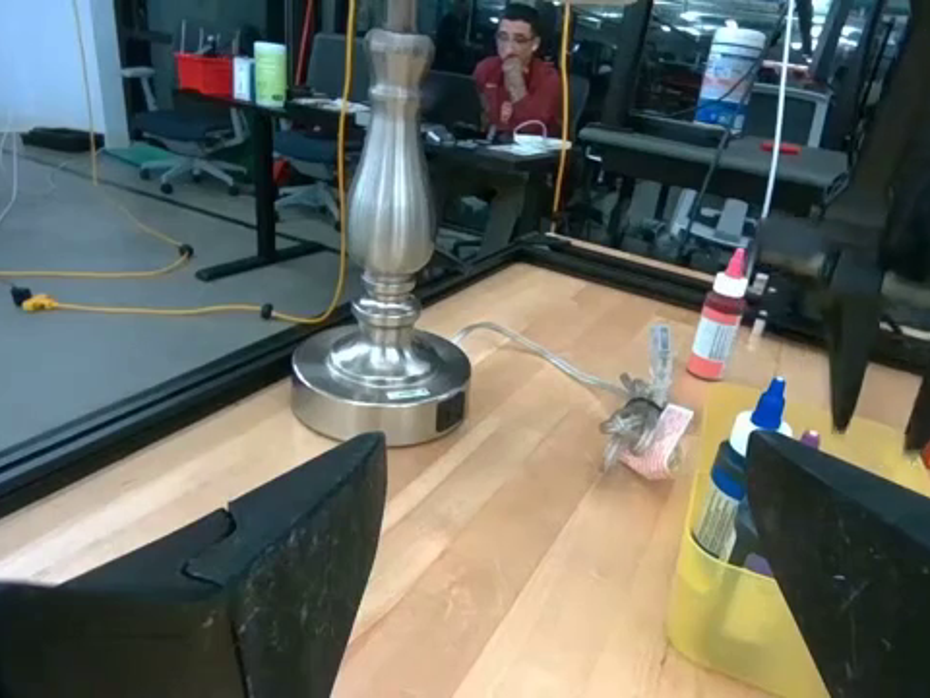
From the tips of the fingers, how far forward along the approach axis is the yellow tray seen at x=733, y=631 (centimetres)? Approx. 12.4 centimetres.
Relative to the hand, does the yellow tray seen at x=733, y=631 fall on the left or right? Right, I think.
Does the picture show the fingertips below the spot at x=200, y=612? No.
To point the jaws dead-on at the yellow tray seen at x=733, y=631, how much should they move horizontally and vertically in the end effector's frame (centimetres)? Move the gripper 8.8 centimetres to the right and 15.5 centimetres down.
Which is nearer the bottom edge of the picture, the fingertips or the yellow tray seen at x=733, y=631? The yellow tray seen at x=733, y=631 is closer to the bottom edge than the fingertips.
